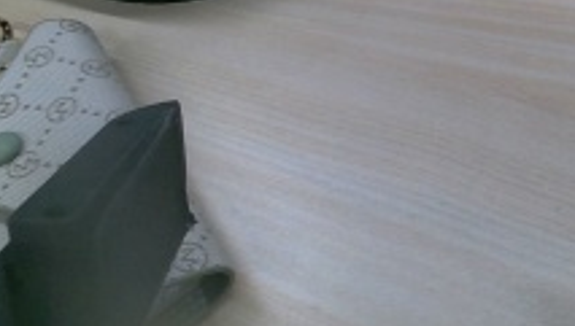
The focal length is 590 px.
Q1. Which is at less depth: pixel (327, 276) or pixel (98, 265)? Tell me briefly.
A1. Pixel (98, 265), by the look of it.

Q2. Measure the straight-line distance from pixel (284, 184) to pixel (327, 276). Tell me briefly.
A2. I get 0.030m.

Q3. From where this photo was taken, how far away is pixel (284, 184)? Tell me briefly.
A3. 0.170m from the camera.

